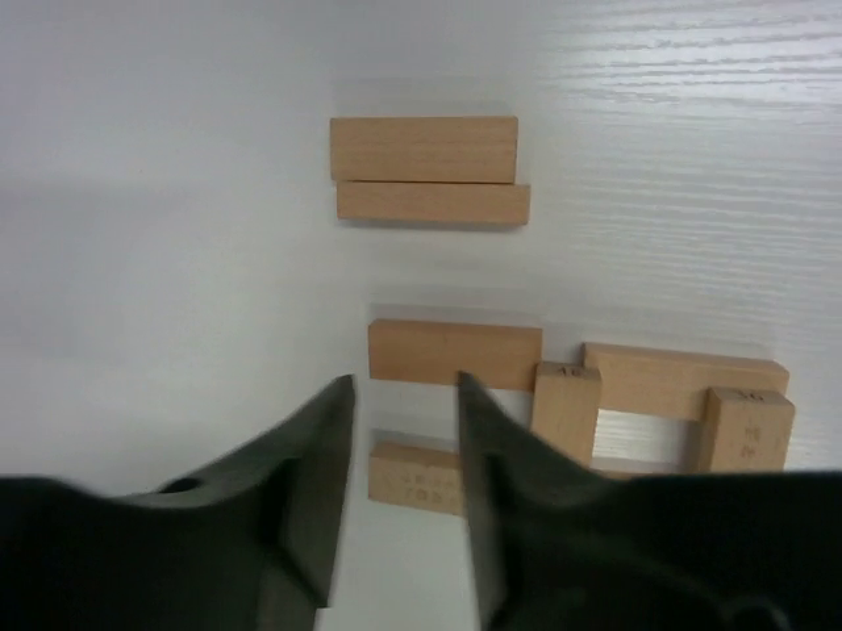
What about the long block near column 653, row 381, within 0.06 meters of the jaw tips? No
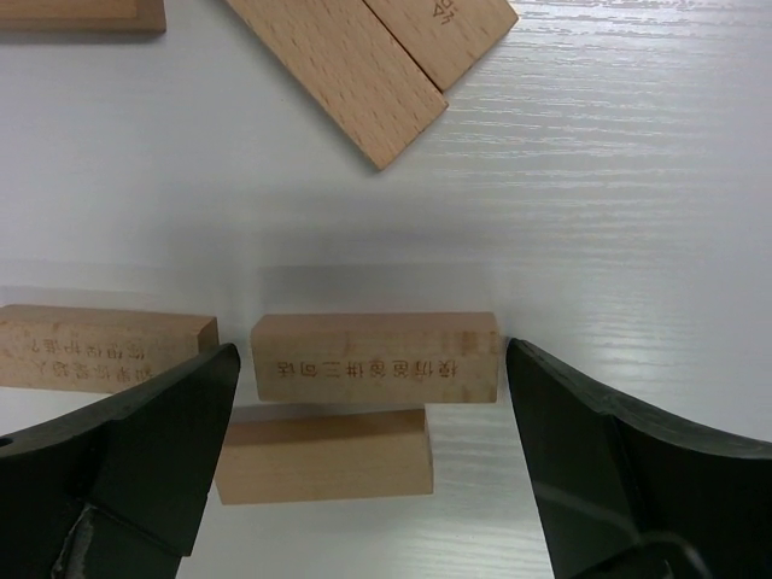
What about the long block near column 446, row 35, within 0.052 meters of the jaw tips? No
